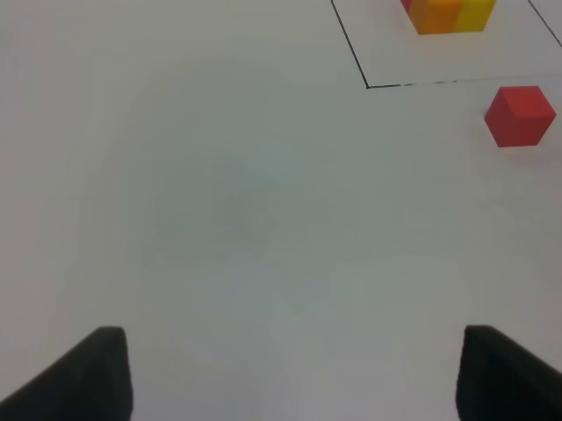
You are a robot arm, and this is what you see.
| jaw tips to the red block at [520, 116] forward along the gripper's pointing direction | 0.364m |
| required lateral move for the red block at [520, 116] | Right |
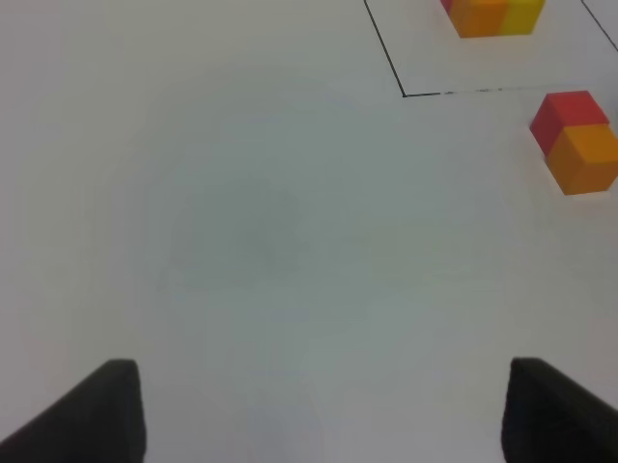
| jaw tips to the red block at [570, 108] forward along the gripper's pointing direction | 0.384m |
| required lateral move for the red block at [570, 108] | Right |
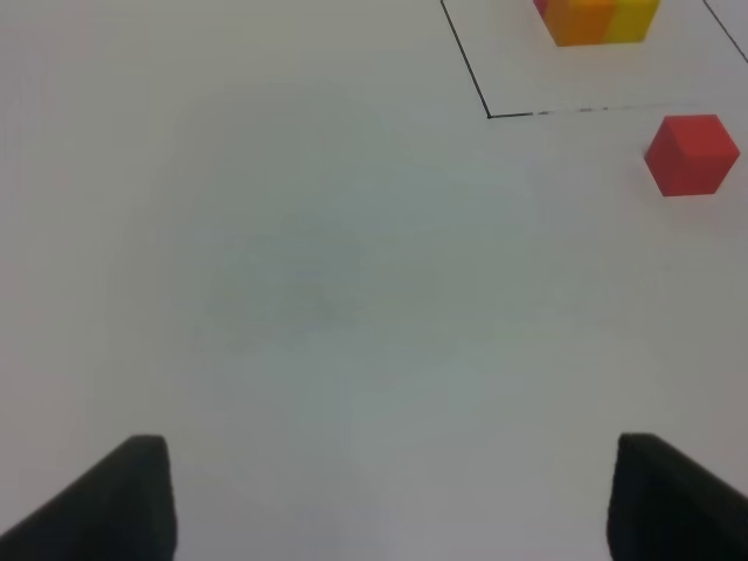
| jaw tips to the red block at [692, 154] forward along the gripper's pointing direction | 0.365m |
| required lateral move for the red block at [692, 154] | Right |
